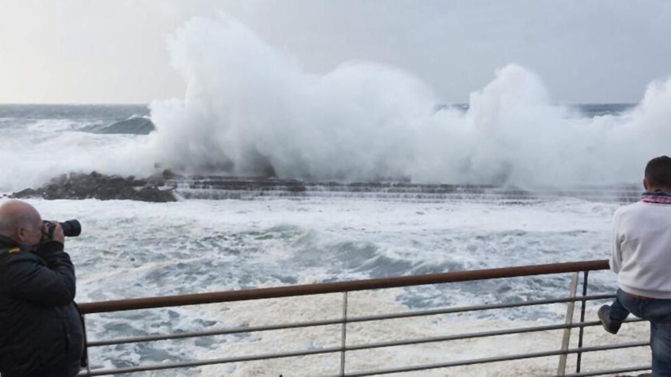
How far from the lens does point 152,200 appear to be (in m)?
14.7

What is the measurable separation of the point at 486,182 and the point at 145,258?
1182 centimetres

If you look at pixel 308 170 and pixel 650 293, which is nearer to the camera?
pixel 650 293

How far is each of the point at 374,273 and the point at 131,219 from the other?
21.1ft

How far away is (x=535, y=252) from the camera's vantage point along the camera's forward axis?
380 inches

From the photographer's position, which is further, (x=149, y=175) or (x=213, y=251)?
(x=149, y=175)

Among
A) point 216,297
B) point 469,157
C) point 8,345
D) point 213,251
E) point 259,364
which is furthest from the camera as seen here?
point 469,157

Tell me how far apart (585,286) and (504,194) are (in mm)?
13486

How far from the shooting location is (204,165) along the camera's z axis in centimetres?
2009

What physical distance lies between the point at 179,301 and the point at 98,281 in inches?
252

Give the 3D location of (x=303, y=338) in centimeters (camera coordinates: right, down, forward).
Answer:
(-34, 157, 577)

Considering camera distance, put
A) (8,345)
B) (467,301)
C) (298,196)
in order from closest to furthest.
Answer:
(8,345), (467,301), (298,196)

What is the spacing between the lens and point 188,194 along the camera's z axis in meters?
15.6

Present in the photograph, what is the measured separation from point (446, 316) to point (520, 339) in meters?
0.87

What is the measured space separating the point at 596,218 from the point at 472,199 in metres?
3.55

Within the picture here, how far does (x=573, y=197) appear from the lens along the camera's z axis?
1545 centimetres

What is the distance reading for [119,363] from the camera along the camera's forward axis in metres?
5.31

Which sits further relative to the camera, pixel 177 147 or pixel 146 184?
pixel 177 147

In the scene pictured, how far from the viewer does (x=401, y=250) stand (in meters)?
9.52

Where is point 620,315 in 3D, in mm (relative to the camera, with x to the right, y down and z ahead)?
(1274, 568, 2471)

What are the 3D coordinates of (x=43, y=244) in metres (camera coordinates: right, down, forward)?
(-1.04, 0.20, 1.96)

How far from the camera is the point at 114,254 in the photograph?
362 inches

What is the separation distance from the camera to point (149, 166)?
62.1 ft
